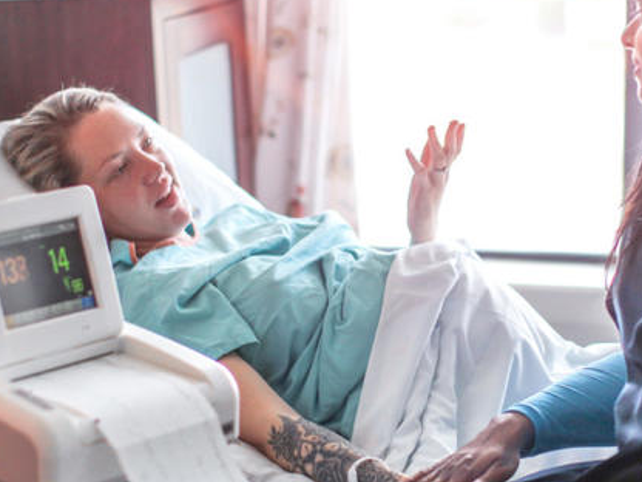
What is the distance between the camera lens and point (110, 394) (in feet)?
3.62

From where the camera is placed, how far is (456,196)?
4.95m

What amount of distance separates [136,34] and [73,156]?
2.14ft

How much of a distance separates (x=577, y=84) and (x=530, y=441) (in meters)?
4.75

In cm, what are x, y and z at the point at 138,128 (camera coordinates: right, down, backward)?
(-29, -18, -193)

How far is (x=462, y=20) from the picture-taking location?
620cm

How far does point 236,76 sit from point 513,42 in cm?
332

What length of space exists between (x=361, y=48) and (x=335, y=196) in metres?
1.41

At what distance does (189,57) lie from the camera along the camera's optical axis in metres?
2.69

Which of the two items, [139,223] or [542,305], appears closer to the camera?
[139,223]

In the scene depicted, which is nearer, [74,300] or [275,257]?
[74,300]

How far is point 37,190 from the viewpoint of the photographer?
75.7 inches

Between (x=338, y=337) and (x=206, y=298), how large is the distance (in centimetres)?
20

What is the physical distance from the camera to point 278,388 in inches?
70.1

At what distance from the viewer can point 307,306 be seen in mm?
1796

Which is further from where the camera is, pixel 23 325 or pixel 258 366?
pixel 258 366

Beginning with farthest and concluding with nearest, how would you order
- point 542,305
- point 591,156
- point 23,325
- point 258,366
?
point 591,156 > point 542,305 > point 258,366 > point 23,325

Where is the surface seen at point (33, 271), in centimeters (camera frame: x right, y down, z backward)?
(-27, 3, -114)

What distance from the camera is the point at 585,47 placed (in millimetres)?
6170

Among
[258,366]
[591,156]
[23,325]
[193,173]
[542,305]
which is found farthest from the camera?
[591,156]

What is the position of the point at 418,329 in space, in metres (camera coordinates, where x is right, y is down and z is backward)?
(0.14, 0.13, -1.73)

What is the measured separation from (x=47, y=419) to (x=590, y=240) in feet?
12.1

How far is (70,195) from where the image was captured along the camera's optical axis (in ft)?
3.82
